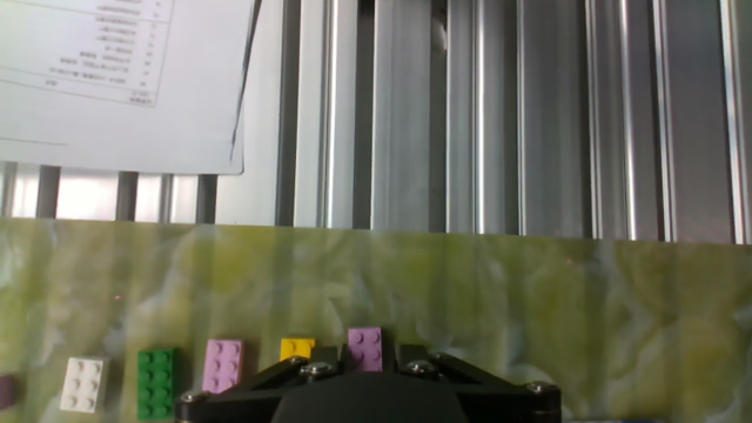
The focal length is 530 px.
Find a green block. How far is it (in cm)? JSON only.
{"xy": [156, 382], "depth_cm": 25.1}
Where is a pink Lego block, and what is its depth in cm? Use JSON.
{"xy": [366, 341], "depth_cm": 25.8}
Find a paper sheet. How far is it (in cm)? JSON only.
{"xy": [118, 82], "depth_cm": 27.8}
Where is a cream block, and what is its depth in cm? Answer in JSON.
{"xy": [85, 384], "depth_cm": 25.0}
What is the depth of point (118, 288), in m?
0.265
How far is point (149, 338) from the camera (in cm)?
26.3
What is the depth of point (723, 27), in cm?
29.7
